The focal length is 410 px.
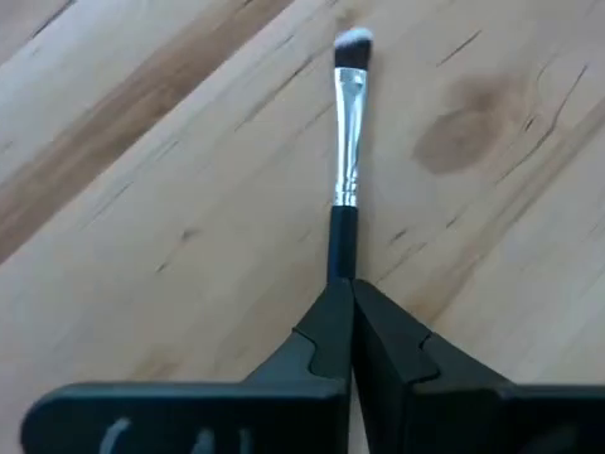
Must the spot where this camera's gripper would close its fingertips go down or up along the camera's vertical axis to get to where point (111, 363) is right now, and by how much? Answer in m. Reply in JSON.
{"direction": "down", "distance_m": 0.019}

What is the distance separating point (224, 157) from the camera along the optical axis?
12.1cm

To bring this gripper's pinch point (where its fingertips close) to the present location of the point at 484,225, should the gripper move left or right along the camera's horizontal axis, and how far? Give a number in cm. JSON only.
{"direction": "right", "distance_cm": 4.0}

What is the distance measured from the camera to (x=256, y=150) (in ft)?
0.399

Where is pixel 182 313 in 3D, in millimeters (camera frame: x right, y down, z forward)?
(-34, 25, 118)

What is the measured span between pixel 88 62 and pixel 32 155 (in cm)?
3.2

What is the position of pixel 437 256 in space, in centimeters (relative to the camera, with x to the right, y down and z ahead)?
(4.0, 0.9, 12.0)

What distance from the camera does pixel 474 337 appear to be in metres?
0.118

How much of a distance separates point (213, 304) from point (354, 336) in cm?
5.0

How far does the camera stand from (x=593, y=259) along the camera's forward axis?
0.392 feet

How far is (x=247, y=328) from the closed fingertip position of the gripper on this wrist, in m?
0.033

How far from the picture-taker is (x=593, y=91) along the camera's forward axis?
12.3 centimetres

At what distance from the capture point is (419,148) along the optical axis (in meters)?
0.122

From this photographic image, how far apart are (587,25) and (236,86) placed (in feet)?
0.366

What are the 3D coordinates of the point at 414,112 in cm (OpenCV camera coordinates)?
(3.4, -3.4, 12.2)

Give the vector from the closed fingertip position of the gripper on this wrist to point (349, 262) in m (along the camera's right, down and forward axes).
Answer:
(-0.001, -0.010, 0.007)

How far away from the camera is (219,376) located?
0.385 ft

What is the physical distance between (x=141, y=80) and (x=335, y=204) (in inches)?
2.70

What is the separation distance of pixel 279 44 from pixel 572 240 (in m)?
0.107

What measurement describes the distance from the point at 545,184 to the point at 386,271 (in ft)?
0.183

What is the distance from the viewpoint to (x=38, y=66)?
0.123 meters

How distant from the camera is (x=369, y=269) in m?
0.119
